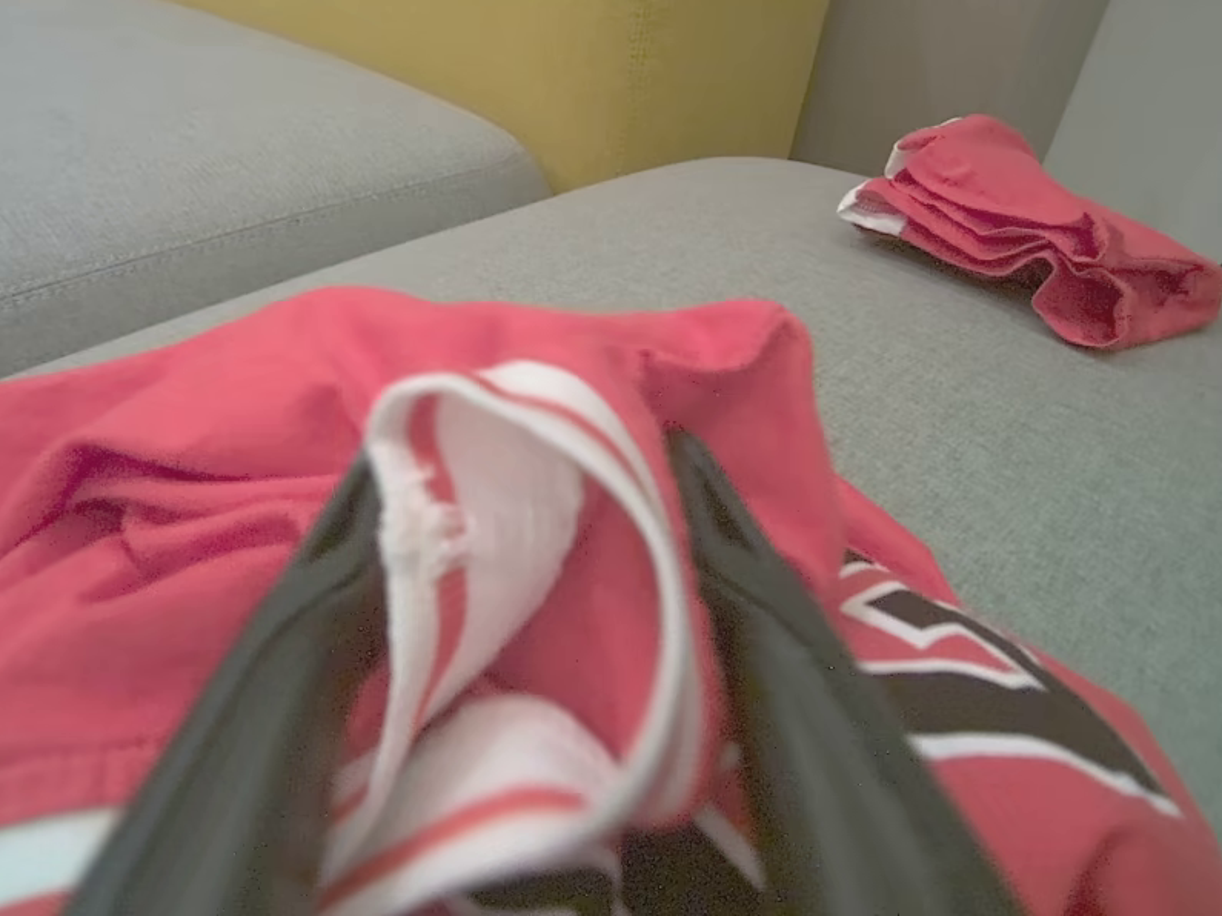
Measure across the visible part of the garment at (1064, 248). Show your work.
Actual size ≈ 16.1 cm
Edge pixels: (891, 153), (1204, 325)
Size in the image = √((1204 − 891)² + (325 − 153)²) = 357 px
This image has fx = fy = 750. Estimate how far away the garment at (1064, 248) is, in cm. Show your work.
Distance from the camera = focal length × actual size / size in the image = 750 × 16.1 / 357 = 33.8 cm
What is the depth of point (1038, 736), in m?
0.08
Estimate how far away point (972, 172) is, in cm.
34.1
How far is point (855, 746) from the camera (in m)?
0.06
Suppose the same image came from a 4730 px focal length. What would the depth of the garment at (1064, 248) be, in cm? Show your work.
Distance from the camera = focal length × actual size / size in the image = 4730 × 16.1 / 357 = 213.3 cm
